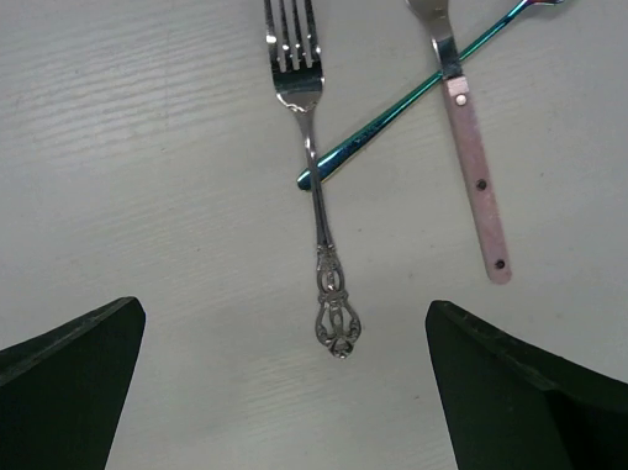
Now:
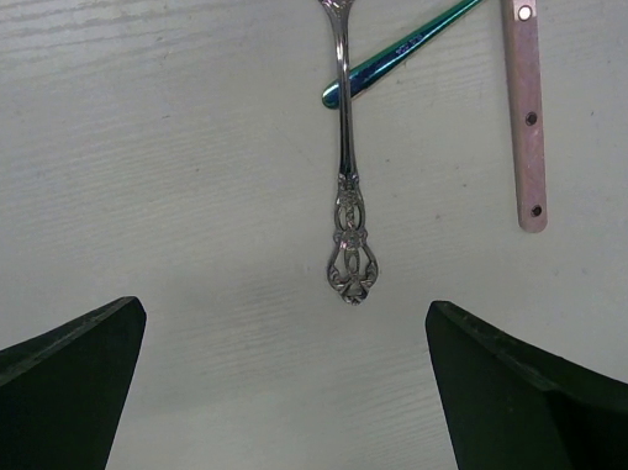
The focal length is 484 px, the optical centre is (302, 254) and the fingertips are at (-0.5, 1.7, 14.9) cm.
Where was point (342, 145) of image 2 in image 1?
[317, 220]
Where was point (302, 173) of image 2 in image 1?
[286, 246]
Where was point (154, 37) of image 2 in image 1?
[158, 148]
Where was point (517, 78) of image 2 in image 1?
[464, 152]
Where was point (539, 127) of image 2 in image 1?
[490, 191]
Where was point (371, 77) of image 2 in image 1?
[337, 162]
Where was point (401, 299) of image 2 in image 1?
[385, 349]
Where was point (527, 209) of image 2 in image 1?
[491, 263]
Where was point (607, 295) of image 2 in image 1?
[585, 338]
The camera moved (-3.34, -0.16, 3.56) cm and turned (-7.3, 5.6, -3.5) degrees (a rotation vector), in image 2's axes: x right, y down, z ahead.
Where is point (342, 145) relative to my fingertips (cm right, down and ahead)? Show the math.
Same point in image 1: (317, 220)
Lens distortion: small
With the camera's turn undone = (317, 220) rotated by (7.3, -5.6, 3.5) degrees = (273, 157)
Parallax in x = 273 − 342 = -69 px
Pixels from centre = 273 − 302 = -29 px
Depth = (focal length × move right − pixels from centre × move ahead) / parallax = (484 × (-3.34) − (-29) × 3.56) / (-69) = (-1616.56 − (-103.24)) / (-69) = -1513.32 / (-69) = 21.9 cm
Right of the camera = (x − centre x) × depth / focal length = (342 − 302) × 21.9 / 484 = 1.8 cm
Down from the camera = (y − centre y) × depth / focal length = (145 − 254) × 21.9 / 484 = -4.9 cm
Offset = (right, down, depth) − fingertips = (1.8, -4.9, 21.9) − (-0.5, 1.7, 14.9) = (2.3, -6.6, 7.0) cm
Would closing now pinch that exact spot? no
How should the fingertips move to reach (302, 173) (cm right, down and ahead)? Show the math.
Same point in image 1: (286, 246)
Lens distortion: small
With the camera's turn undone = (286, 246) rotated by (7.3, -5.6, 3.5) degrees = (240, 181)
Parallax in x = 240 − 302 = -62 px
Pixels from centre = 240 − 302 = -62 px
Depth = (focal length × move right − pixels from centre × move ahead) / parallax = (484 × (-3.34) − (-62) × 3.56) / (-62) = (-1616.56 − (-220.72)) / (-62) = -1395.84 / (-62) = 22.5 cm
Right of the camera = (x − centre x) × depth / focal length = (302 − 302) × 22.5 / 484 = 0.0 cm
Down from the camera = (y − centre y) × depth / focal length = (173 − 254) × 22.5 / 484 = -3.8 cm
Offset = (right, down, depth) − fingertips = (0.0, -3.8, 22.5) − (-0.5, 1.7, 14.9) = (0.5, -5.5, 7.6) cm
Would closing now pinch that exact spot? no
